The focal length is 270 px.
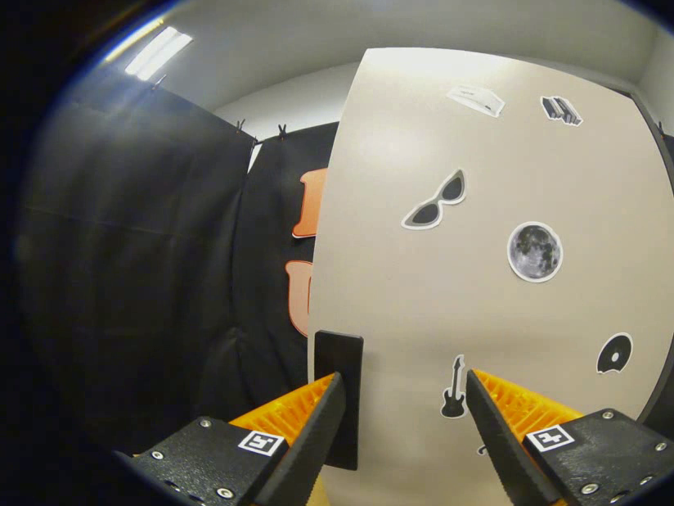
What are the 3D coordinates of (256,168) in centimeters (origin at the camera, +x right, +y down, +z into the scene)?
(-39.5, -44.2, 116.1)

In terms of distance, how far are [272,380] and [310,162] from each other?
99.7cm

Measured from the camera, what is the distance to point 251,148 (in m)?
1.188

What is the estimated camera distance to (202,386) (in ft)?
2.834

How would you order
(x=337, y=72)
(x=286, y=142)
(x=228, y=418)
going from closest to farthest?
1. (x=228, y=418)
2. (x=286, y=142)
3. (x=337, y=72)

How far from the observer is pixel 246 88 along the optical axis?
2.193m

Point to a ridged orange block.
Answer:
[285, 412]

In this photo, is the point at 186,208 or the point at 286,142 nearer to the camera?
the point at 186,208

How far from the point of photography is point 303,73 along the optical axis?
197.5 centimetres

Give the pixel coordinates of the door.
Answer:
(496, 286)

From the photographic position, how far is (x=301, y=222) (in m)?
0.979

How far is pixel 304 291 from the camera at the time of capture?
93.0 centimetres

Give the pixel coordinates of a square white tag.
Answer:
[260, 442]

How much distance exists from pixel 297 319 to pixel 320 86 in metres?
2.029

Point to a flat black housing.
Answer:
(190,454)

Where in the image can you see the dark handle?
[339,368]

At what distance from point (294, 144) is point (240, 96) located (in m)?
2.079

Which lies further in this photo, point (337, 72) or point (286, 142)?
point (337, 72)

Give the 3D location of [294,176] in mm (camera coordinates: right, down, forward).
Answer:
(-187, -357, 1065)

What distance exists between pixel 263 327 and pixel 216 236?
0.448 meters

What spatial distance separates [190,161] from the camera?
0.900 metres

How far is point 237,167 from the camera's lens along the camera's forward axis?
111.8 cm
